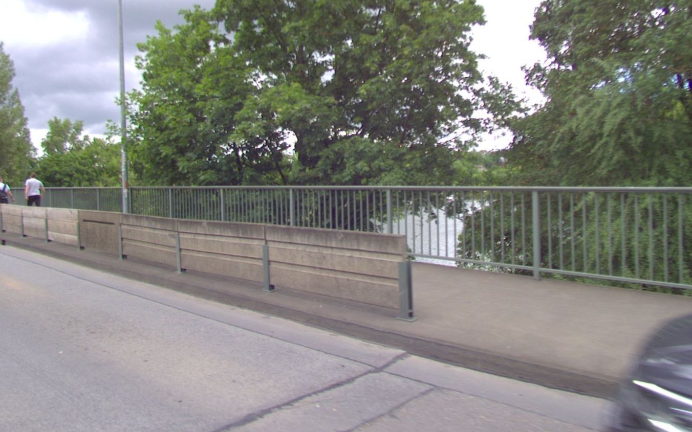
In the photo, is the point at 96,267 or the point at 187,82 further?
the point at 187,82

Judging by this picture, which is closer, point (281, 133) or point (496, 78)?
point (496, 78)

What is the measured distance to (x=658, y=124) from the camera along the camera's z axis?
7.74 meters

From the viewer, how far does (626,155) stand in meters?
7.62

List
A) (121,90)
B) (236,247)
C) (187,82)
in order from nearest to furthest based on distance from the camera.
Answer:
(236,247) → (187,82) → (121,90)

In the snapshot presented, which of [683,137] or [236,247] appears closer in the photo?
[236,247]

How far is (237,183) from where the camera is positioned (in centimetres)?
1330

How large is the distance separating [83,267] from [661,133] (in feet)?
31.3

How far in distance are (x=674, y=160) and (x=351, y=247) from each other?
5526 millimetres

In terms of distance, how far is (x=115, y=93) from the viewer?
13790 millimetres

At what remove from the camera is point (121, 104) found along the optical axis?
14536 millimetres

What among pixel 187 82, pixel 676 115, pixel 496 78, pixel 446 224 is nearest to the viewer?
pixel 446 224

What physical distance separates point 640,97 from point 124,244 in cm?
877

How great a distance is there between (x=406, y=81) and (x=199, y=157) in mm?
5483

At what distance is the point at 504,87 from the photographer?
36.4 ft

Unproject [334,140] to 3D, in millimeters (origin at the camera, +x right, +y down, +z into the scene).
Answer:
(-252, -1599, 11061)

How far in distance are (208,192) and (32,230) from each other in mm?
4835

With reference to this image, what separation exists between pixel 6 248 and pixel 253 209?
232 inches

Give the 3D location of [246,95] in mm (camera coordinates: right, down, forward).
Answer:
(-2503, -2947, 12692)

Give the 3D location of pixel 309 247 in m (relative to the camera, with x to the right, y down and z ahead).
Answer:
(-0.42, 0.35, 5.92)

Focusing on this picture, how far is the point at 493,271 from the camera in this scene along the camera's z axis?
7058 mm

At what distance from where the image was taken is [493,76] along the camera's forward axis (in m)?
11.6

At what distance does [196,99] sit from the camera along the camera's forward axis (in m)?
12.9
